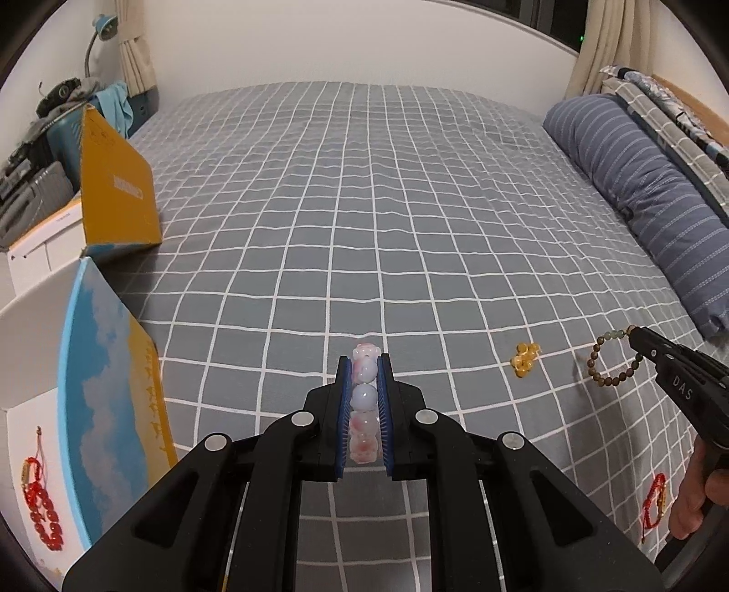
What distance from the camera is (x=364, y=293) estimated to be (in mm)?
261

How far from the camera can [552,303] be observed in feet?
0.88

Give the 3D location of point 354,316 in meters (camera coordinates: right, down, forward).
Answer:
(-0.007, 0.015, 0.242)

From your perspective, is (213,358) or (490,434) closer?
(490,434)

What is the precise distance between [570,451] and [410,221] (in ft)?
1.04

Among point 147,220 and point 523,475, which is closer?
point 523,475

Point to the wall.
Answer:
(346,41)

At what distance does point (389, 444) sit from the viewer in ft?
0.23

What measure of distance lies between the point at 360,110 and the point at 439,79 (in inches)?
15.90

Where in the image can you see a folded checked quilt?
[674, 109]

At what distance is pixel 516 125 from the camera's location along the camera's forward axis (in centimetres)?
68.1

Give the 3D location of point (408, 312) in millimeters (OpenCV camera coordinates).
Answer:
(41, 12, 249)

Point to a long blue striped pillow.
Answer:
(646,195)

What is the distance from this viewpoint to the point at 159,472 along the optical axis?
0.12 meters

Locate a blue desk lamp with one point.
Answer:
(103, 32)

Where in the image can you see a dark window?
(560, 20)

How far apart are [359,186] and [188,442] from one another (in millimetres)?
385

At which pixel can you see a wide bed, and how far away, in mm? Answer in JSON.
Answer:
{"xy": [364, 218], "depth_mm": 341}

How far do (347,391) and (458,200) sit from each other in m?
0.39

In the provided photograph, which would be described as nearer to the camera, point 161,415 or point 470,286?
point 161,415

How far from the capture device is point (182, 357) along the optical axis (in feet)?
0.66

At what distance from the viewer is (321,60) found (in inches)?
27.22

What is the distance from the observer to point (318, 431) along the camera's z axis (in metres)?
0.07
